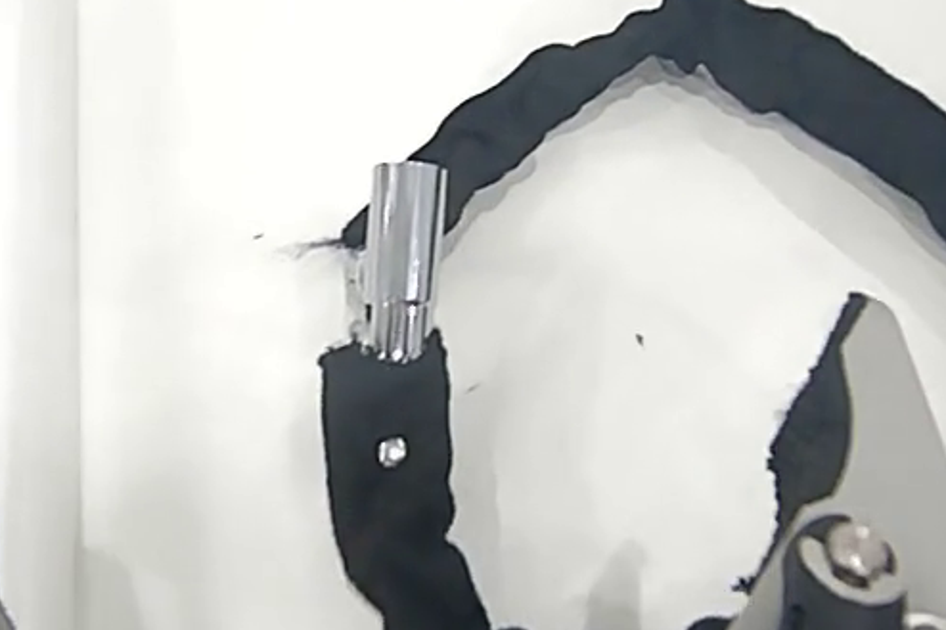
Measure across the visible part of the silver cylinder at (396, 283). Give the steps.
Real size ≈ 4.8 cm
Edge pixels: (386, 358), (413, 163)
Size in pixels = sqrt((413 - 386)^2 + (358 - 163)^2) = 197 px
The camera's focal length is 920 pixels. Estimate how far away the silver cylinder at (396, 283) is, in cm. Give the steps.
Depth = focal length * real size / size in pixels = 920 * 4.8 / 197 = 22.4 cm
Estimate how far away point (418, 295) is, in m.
0.22
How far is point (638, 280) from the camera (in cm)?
25.3
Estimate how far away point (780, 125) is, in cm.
27.9
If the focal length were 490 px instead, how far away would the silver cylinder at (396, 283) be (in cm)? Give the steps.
Depth = focal length * real size / size in pixels = 490 * 4.8 / 197 = 11.9 cm
